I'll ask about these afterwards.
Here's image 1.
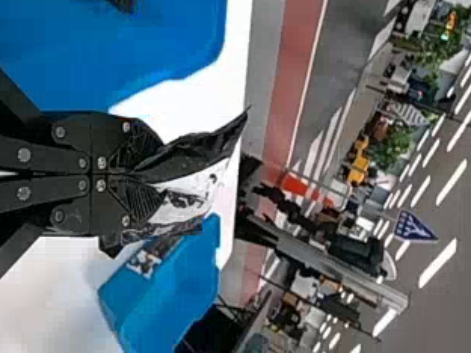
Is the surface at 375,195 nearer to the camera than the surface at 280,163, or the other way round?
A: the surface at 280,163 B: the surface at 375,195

A

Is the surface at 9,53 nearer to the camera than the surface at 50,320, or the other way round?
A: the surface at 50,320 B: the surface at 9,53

B

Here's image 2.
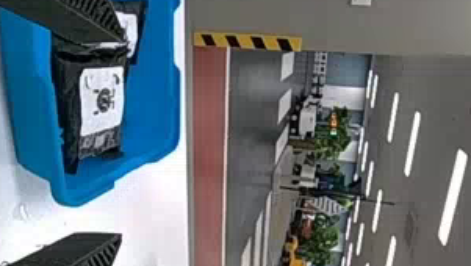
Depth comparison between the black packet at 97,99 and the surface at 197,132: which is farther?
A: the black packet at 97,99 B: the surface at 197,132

B

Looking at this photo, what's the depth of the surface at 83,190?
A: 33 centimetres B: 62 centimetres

A

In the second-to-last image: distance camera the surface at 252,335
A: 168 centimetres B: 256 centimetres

B

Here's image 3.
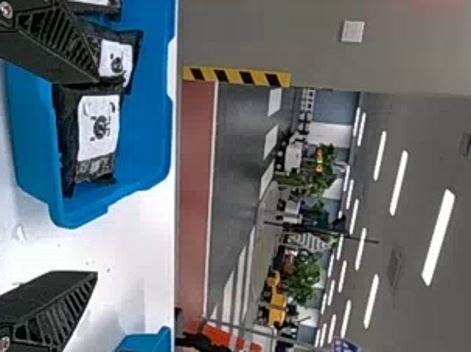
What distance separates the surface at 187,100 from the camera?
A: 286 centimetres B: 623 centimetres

A

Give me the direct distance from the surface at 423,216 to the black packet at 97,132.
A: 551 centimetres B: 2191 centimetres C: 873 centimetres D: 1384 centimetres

A

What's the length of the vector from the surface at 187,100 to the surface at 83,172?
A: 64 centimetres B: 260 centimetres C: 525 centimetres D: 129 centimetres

B

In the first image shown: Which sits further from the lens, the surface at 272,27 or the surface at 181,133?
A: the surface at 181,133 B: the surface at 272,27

B

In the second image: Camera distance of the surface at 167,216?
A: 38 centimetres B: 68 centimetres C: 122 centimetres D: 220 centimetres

B

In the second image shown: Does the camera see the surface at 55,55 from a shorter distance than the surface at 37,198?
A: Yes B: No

A

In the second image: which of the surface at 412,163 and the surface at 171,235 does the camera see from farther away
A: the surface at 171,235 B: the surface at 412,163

B

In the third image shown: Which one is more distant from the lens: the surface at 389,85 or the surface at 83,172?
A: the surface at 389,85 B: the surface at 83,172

A

